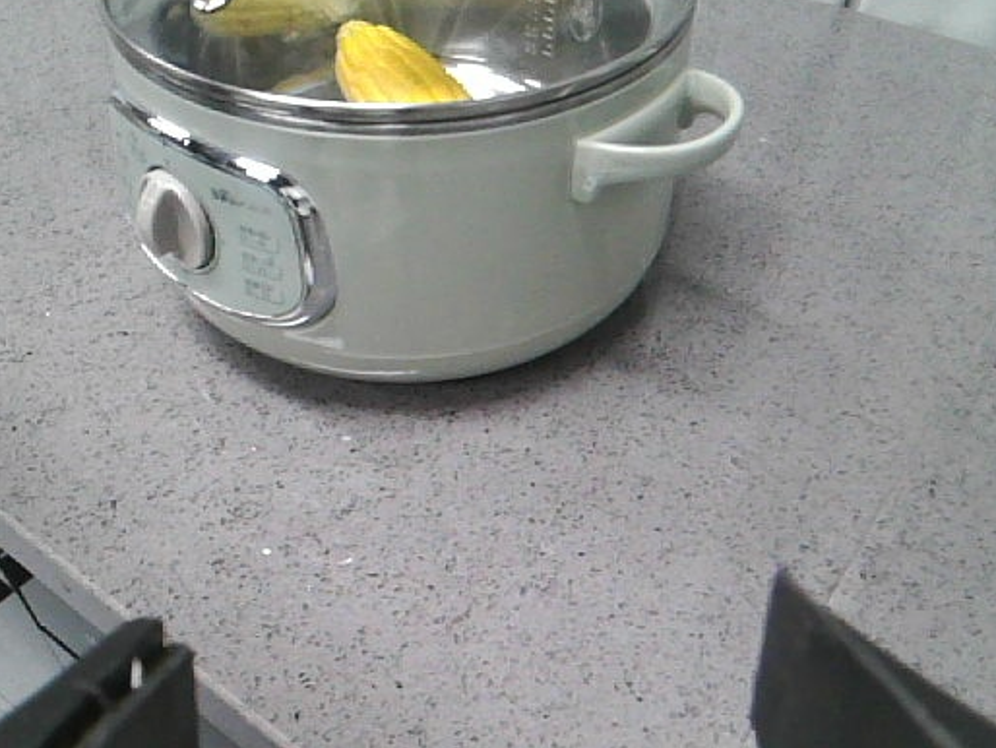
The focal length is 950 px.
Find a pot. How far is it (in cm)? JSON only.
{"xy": [361, 241], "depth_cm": 34.1}
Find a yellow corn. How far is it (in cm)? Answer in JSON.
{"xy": [386, 66], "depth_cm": 43.4}
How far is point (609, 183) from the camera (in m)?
0.339
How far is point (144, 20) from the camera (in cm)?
38.4
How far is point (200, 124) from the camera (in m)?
0.334
